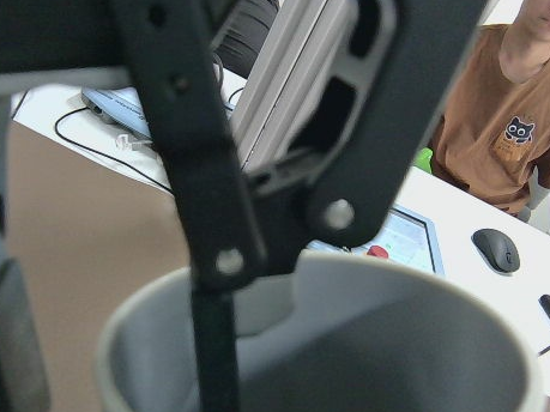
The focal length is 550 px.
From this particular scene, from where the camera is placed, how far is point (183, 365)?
13.2cm

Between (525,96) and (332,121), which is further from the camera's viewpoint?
(525,96)

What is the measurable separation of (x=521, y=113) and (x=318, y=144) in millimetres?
1504

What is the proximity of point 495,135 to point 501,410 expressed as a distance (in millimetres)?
1484

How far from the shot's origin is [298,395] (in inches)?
5.98

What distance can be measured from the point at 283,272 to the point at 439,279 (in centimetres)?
4.7

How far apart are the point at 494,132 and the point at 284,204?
1.501 metres

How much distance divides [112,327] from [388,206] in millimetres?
60

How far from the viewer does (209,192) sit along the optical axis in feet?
0.285

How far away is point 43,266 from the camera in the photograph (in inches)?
17.10

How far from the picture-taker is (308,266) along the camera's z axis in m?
0.141

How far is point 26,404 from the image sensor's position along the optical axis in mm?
112

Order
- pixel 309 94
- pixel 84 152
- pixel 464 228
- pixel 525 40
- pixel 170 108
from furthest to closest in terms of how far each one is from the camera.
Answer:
pixel 525 40
pixel 464 228
pixel 84 152
pixel 309 94
pixel 170 108

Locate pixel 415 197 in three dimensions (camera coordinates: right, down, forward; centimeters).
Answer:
(27.8, -1.8, 111.3)

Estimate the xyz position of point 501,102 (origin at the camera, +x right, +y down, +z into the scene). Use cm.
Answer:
(57.9, -26.6, 144.0)

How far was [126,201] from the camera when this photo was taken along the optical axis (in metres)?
0.540

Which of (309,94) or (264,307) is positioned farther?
(309,94)

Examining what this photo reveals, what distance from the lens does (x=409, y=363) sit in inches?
5.45

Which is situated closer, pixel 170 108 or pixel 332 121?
pixel 170 108

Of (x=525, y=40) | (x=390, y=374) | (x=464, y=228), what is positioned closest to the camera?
(x=390, y=374)

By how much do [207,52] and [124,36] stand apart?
0.012 meters

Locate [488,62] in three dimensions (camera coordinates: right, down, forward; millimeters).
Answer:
(544, -366, 1432)

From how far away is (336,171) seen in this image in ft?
0.310
